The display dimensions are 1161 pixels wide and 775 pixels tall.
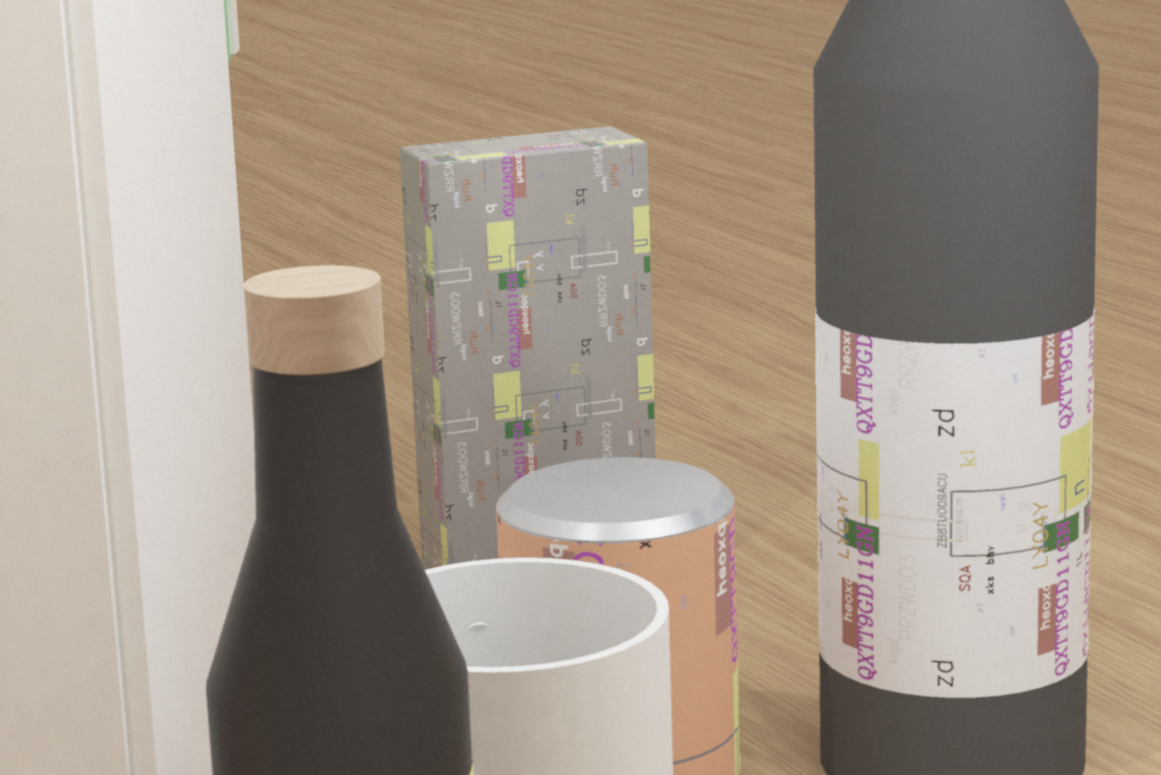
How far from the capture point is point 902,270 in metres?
0.804

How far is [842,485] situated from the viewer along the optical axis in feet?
2.755

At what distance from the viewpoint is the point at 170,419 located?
788 millimetres

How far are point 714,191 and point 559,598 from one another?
1060 mm

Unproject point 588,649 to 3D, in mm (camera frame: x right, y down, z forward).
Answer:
(2, 75, 759)

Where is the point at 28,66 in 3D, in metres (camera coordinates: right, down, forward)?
(-0.145, -0.084, 0.698)

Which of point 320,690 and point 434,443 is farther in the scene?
point 434,443

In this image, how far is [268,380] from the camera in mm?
579

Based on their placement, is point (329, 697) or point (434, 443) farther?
point (434, 443)

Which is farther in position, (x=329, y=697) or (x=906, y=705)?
(x=906, y=705)

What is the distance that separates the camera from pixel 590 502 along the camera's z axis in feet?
2.669

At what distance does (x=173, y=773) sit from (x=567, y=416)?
0.882ft

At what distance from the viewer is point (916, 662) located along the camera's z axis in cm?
83.6

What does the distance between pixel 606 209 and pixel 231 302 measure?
157 millimetres

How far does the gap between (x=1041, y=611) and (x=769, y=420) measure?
446 millimetres

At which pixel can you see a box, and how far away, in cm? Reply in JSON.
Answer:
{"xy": [523, 318], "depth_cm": 98.5}

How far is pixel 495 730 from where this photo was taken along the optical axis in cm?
68.2

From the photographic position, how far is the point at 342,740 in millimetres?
581
